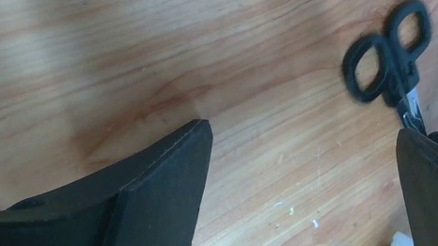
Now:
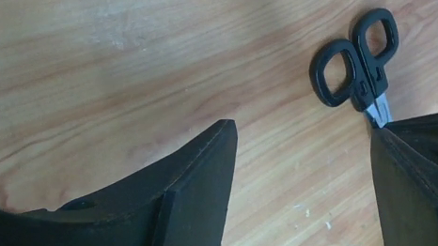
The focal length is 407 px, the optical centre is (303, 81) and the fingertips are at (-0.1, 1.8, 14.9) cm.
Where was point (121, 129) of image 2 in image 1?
[61, 113]
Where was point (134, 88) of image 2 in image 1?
[78, 65]
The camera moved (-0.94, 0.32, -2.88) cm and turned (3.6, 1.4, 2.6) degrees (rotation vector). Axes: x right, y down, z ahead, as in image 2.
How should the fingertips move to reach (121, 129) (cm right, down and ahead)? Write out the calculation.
Match in image 1: (61, 113)
Lens distortion: small
With the camera's turn undone = (61, 113) rotated by (-3.6, -1.4, -2.6) degrees = (48, 151)
Disparity in x = 48 - 121 = -73 px
Pixels from centre = 48 - 303 = -255 px
Depth = (focal length · move right - pixels from centre · move ahead) / disparity = (407 · (-0.94) - (-255) · (-2.88)) / (-73) = (-382.58 - 734.4) / (-73) = -1116.98 / (-73) = 15.3 cm
Right of the camera = (x - centre x) · depth / focal length = (121 - 303) · 15.3 / 407 = -6.8 cm
Down from the camera = (y - centre y) · depth / focal length = (129 - 81) · 15.3 / 407 = 1.8 cm
From the fingertips = (right, down, depth) - fingertips = (-6.8, 1.8, 15.3) - (-0.1, 1.8, 14.9) = (-6.7, 0.0, 0.4) cm
Would closing now pinch that exact spot? no
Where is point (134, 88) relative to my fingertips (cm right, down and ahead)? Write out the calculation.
Match in image 1: (78, 65)
Lens distortion: small
With the camera's turn undone = (78, 65) rotated by (-3.6, -1.4, -2.6) degrees = (65, 101)
Disparity in x = 65 - 134 = -69 px
Pixels from centre = 65 - 303 = -238 px
Depth = (focal length · move right - pixels from centre · move ahead) / disparity = (407 · (-0.94) - (-238) · (-2.88)) / (-69) = (-382.58 - 685.44) / (-69) = -1068.02 / (-69) = 15.5 cm
Right of the camera = (x - centre x) · depth / focal length = (134 - 303) · 15.5 / 407 = -6.4 cm
Down from the camera = (y - centre y) · depth / focal length = (88 - 81) · 15.5 / 407 = 0.3 cm
From the fingertips = (right, down, depth) - fingertips = (-6.4, 0.3, 15.5) - (-0.1, 1.8, 14.9) = (-6.3, -1.5, 0.6) cm
Would closing now pinch that exact spot? no
